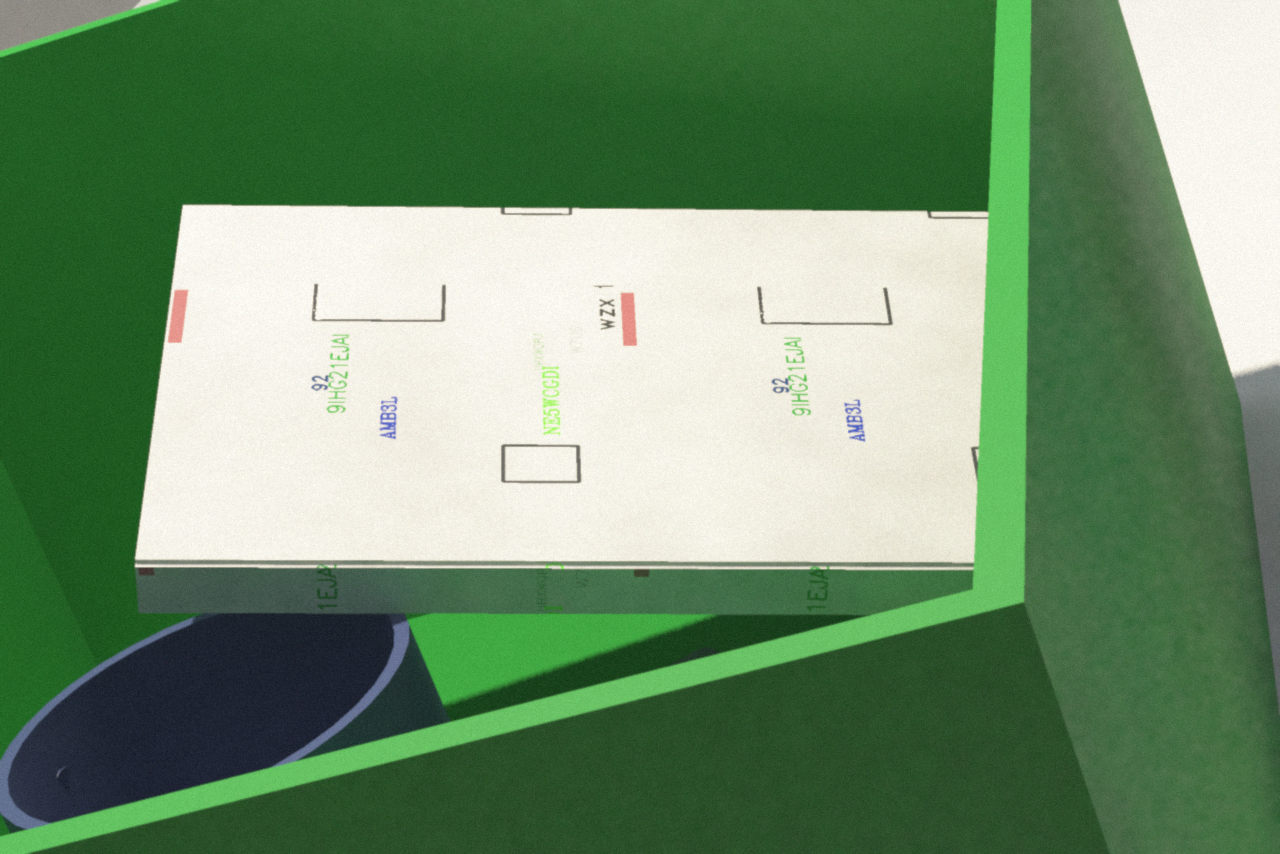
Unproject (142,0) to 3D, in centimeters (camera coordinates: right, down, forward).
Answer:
(-23.7, -20.3, 157.1)

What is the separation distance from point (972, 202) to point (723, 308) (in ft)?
0.303

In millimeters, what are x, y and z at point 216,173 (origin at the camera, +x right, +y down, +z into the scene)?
(-100, -60, 777)

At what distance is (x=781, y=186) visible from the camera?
76.3 cm

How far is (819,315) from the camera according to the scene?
69.3cm

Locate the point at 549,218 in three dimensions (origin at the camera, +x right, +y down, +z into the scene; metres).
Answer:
(-0.020, -0.045, 0.718)

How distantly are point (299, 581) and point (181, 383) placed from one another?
0.062 meters

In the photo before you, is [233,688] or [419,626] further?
[419,626]

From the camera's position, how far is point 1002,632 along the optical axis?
0.360 m

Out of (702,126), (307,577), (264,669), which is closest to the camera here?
(307,577)

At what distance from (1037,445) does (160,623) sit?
464mm

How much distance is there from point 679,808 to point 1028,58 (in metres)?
0.185

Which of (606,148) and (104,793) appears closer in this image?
(104,793)

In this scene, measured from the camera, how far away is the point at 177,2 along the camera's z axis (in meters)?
0.760

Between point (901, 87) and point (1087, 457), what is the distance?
310mm

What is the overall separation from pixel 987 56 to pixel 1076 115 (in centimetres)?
17.8

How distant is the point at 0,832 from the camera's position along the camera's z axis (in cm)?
76.4

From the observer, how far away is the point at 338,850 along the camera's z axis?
38.2 cm

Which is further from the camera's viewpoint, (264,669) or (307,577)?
(264,669)

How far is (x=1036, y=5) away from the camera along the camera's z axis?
1.806 feet

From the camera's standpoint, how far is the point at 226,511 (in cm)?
63.5

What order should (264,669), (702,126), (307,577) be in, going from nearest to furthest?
1. (307,577)
2. (264,669)
3. (702,126)

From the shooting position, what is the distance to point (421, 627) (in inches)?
32.16
